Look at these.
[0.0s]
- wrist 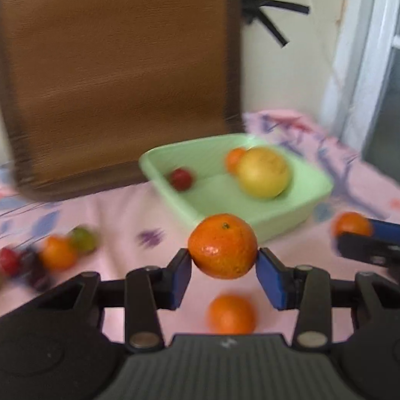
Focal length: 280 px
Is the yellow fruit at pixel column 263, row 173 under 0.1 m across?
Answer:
yep
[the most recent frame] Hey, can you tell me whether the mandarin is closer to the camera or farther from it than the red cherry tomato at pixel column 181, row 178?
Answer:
closer
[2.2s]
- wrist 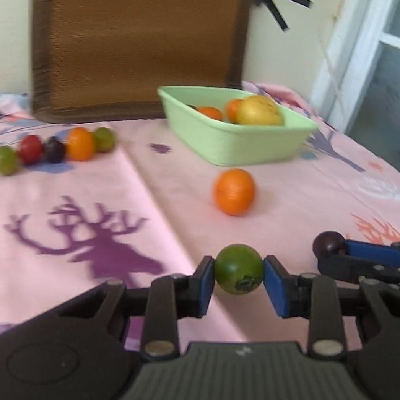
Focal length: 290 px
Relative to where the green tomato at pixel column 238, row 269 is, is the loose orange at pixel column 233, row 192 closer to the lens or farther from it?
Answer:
farther
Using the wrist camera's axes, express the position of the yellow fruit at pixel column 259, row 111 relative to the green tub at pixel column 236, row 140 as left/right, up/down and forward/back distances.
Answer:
0.029 m right, 0.056 m up, 0.083 m forward
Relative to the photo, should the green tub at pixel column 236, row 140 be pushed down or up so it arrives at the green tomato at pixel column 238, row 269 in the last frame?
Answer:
down
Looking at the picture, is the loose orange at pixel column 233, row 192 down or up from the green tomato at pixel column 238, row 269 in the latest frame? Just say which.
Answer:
up
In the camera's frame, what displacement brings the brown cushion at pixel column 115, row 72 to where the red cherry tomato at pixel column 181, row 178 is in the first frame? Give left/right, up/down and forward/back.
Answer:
0.103 m right, 0.152 m down, 0.014 m back
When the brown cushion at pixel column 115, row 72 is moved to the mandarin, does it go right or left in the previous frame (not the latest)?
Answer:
right
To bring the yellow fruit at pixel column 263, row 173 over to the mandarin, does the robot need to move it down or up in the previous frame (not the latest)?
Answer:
down
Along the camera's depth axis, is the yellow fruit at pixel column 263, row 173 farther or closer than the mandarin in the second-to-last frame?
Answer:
farther
